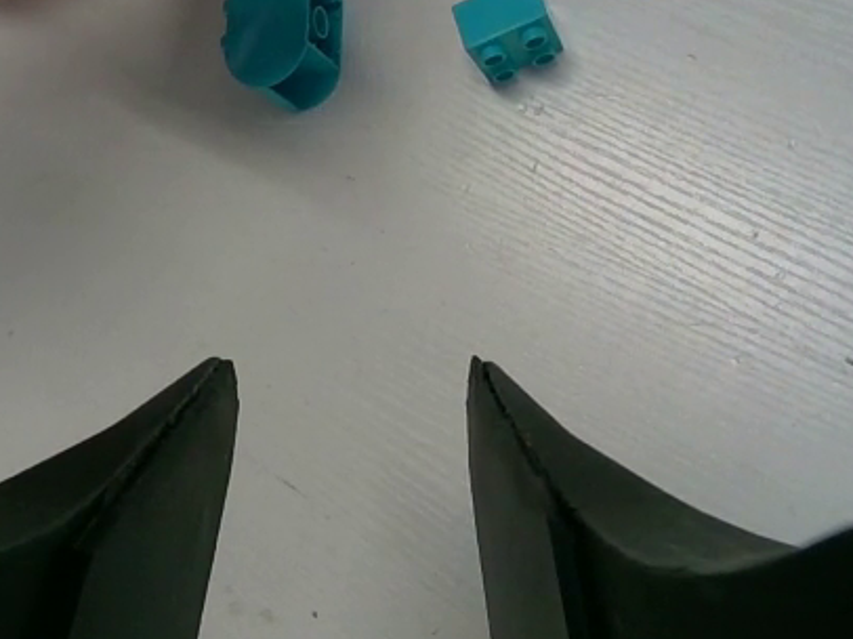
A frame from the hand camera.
Input: Is pulling the lego at (284,11) to the right in the photo a way to move it away from the small teal brick at (507,34)?
A. no
B. yes
Output: A
Input: Along the camera's left-right direction, which way would the small teal brick at (507,34) have to move to get closer to the lego at (284,11): right or left?
A. right
B. left
Output: B
